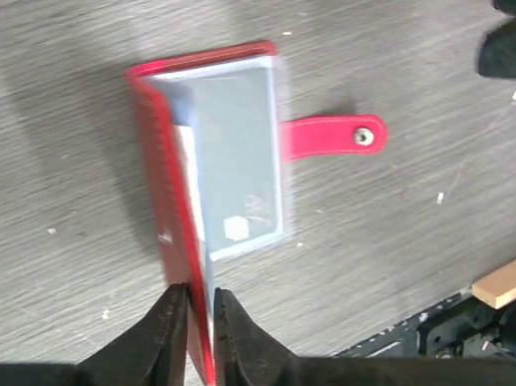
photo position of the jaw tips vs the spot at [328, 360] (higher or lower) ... higher
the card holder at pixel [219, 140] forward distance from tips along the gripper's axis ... 3.7 in
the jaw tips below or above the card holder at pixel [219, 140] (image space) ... below
